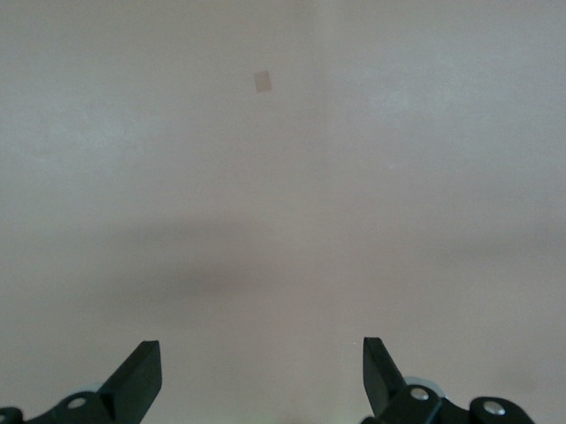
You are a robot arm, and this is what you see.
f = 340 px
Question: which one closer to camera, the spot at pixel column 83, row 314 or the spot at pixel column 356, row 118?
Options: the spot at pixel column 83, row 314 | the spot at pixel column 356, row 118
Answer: the spot at pixel column 356, row 118

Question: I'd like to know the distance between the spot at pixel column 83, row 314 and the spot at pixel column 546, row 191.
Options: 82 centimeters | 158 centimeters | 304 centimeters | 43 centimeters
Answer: 82 centimeters

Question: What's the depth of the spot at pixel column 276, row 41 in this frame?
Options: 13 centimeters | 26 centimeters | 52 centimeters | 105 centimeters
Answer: 52 centimeters

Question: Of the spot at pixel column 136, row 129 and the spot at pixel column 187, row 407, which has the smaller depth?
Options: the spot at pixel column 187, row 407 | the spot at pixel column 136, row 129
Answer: the spot at pixel column 136, row 129

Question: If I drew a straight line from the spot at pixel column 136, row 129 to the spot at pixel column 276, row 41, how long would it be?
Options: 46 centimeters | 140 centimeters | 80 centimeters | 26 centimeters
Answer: 26 centimeters

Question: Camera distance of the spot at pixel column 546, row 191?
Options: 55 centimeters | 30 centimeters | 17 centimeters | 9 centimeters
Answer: 55 centimeters

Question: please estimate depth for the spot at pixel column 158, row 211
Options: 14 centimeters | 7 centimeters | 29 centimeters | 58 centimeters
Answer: 58 centimeters

